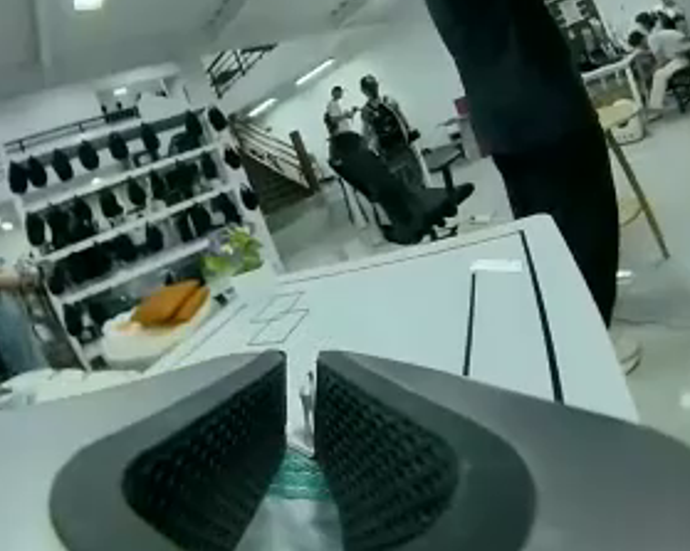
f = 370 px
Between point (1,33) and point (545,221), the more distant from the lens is point (1,33).
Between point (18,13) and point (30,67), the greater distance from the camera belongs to point (30,67).
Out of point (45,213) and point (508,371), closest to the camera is point (508,371).
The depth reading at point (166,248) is 10.0 feet.
